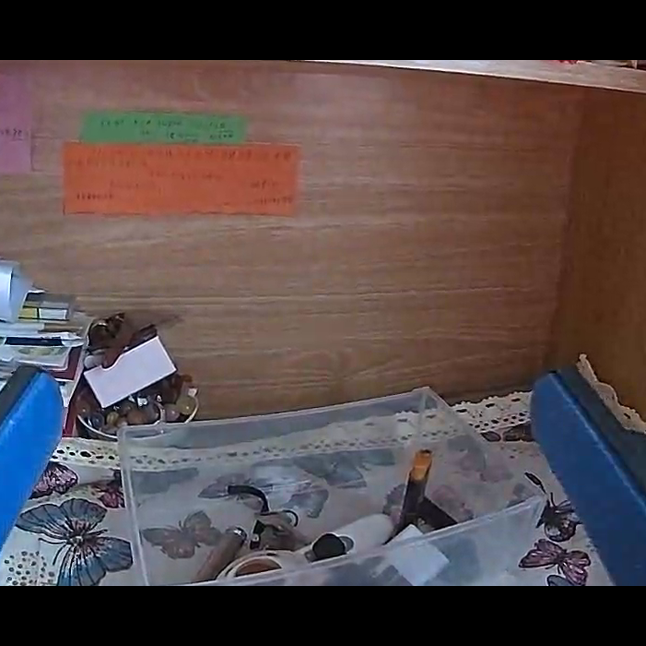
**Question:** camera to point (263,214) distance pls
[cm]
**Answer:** About 50.0 centimetres

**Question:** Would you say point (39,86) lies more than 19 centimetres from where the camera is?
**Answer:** Yep

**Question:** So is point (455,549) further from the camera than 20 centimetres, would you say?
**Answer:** Yep

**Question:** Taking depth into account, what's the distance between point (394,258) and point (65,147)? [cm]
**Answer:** About 32.6 centimetres

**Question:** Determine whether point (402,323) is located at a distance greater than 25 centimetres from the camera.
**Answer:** Yep

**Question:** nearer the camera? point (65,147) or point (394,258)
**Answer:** Point (65,147)

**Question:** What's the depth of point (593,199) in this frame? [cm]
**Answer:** About 54.4 centimetres

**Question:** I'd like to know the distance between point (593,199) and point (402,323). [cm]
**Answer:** About 24.4 centimetres

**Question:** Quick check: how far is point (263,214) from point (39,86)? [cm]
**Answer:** About 23.0 centimetres

